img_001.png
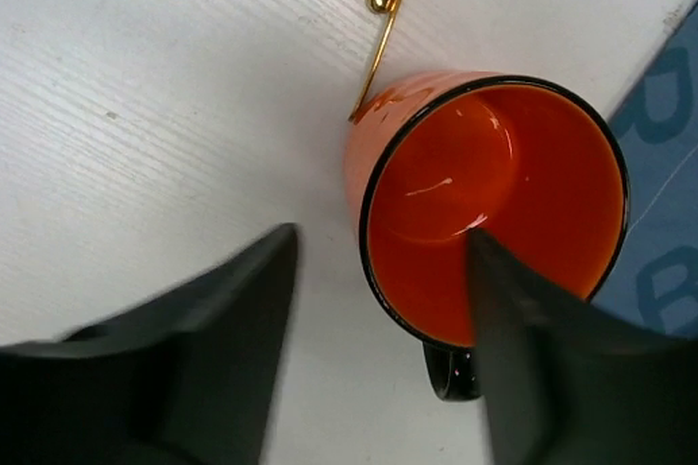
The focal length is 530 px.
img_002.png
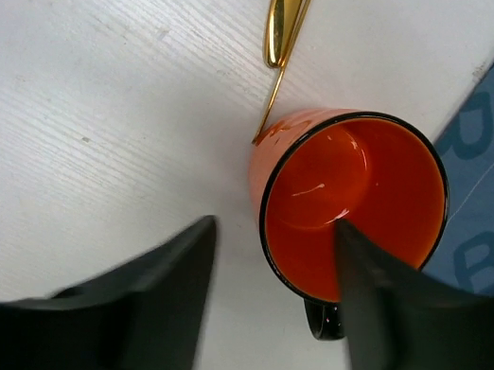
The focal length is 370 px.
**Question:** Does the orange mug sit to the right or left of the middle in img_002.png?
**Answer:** right

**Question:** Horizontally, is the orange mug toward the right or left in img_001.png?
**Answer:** right

